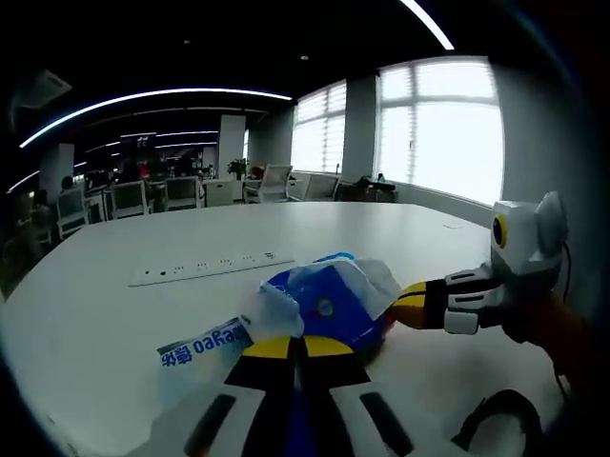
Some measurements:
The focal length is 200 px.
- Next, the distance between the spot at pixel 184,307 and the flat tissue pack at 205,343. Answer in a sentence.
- I get 3.9 inches.
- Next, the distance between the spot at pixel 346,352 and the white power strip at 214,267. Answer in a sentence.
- I get 11.4 inches.
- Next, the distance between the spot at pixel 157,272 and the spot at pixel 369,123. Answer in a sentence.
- I get 112.0 inches.
